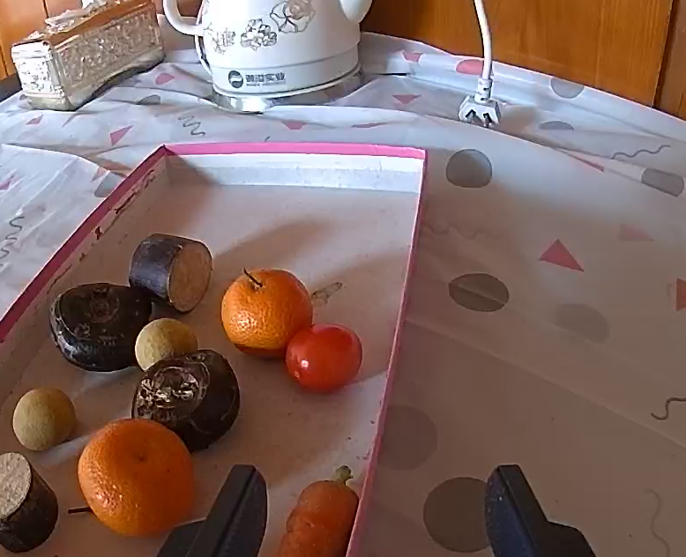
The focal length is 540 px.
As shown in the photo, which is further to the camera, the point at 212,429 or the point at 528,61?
the point at 528,61

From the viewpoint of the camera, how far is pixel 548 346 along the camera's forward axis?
0.773ft

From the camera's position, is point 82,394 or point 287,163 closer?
point 82,394

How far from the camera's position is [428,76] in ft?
1.626

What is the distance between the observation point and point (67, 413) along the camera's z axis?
19.8cm

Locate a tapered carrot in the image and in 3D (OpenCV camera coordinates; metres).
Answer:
(303, 551), at (-0.013, 0.083, 0.150)

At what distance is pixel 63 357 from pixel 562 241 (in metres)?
0.278

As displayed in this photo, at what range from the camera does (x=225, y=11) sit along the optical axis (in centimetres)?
42.5

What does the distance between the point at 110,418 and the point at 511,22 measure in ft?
1.506

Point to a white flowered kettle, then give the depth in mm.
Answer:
(286, 22), 420 mm

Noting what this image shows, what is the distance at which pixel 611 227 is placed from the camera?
1.014 feet

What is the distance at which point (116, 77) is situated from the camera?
0.596 m

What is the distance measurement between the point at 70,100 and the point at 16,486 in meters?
0.526

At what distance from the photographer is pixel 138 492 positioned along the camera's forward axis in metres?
0.153

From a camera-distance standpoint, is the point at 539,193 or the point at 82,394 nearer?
the point at 82,394

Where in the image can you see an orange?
[264, 310]

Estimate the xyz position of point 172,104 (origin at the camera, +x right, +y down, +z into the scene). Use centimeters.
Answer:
(-17.2, -17.7, 50.8)

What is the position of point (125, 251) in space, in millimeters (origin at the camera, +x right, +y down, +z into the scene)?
(-129, -18, 304)

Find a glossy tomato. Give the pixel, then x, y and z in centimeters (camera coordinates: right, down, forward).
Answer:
(323, 359), at (-0.8, 3.1, 20.7)

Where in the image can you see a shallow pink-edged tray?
(396, 282)

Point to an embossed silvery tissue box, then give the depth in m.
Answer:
[87, 53], 0.547 m

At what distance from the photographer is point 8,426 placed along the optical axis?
20.9cm

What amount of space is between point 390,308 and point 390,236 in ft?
0.189
